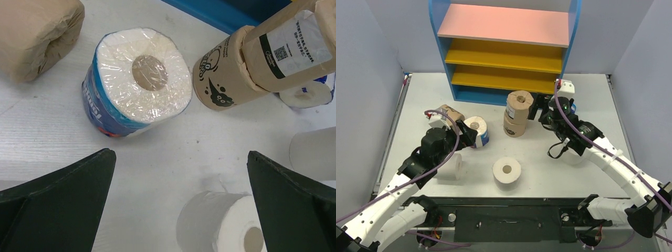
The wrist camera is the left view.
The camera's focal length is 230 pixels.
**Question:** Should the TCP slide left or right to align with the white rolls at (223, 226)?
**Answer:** With the gripper as reference, the white rolls at (223, 226) sits to the right.

